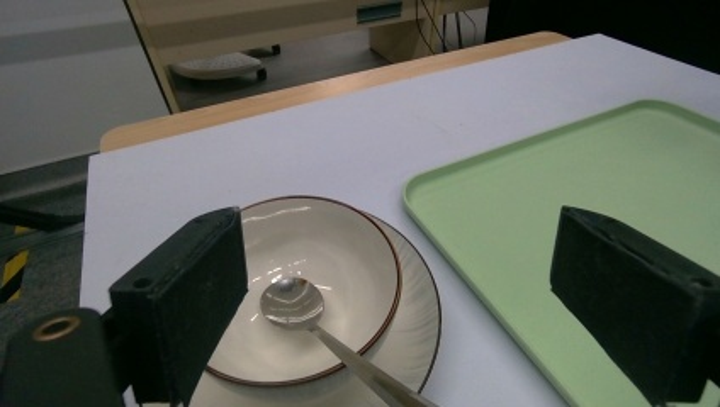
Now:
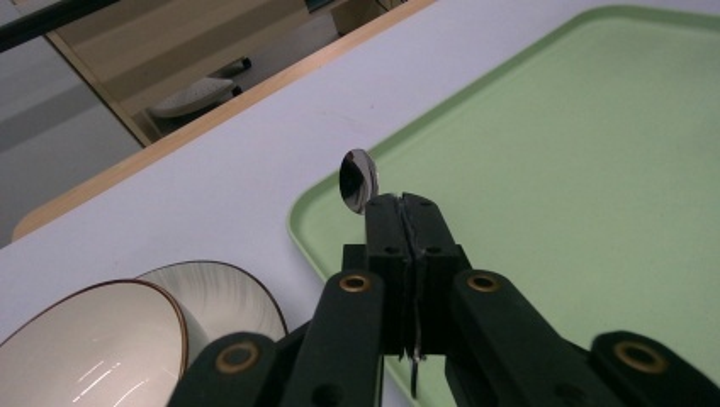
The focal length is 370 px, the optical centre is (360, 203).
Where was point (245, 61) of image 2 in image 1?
[274, 48]
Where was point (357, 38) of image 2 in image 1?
[435, 63]
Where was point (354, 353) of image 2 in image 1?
on the gripper
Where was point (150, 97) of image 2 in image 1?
[187, 53]
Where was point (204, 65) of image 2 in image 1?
[249, 40]
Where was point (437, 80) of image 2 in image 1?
[516, 119]
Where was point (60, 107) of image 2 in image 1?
[100, 36]
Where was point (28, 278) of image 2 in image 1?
[137, 184]
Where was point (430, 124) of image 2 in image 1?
[514, 152]
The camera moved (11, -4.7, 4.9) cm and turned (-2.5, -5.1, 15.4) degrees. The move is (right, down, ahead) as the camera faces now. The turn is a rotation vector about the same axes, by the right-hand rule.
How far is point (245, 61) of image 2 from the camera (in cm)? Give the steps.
In image 1: (274, 48)
Lens distortion: small
Corrected for the turn = (274, 48) rotated by (2.5, 5.1, -15.4) degrees = (267, 57)
Shift in x = 267 - 245 = 22 px
Pixels from centre = 267 - 360 = -93 px
Depth = (focal length * move right - pixels from centre * move ahead) / shift = (370 * 11 - (-93) * 4.9) / 22 = (4070 - (-455.7)) / 22 = 4525.7 / 22 = 205.7 cm
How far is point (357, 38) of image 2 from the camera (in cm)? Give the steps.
In image 1: (435, 63)
Lens distortion: small
Corrected for the turn = (435, 63) rotated by (2.5, 5.1, -15.4) degrees = (427, 22)
Shift in x = 427 - 357 = 70 px
Pixels from centre = 427 - 360 = 67 px
Depth = (focal length * move right - pixels from centre * move ahead) / shift = (370 * 11 - 67 * 4.9) / 70 = (4070 - 328.3) / 70 = 3741.7 / 70 = 53.5 cm
